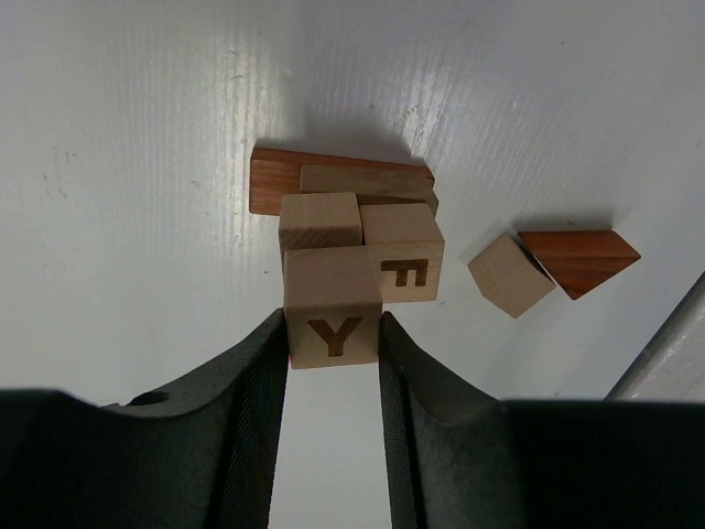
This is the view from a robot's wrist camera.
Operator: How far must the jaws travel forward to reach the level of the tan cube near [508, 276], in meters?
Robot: Approximately 0.064 meters.
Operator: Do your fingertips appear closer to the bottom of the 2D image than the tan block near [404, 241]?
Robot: Yes.
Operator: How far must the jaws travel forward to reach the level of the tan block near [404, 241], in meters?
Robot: Approximately 0.028 meters.
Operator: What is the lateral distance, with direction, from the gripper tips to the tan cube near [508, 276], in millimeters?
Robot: Roughly 90 millimeters to the right.
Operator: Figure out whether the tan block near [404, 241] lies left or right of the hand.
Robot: It's right for the tan block near [404, 241].
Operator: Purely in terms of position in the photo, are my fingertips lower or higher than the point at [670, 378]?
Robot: In the photo, the fingertips appear higher than the point at [670, 378].
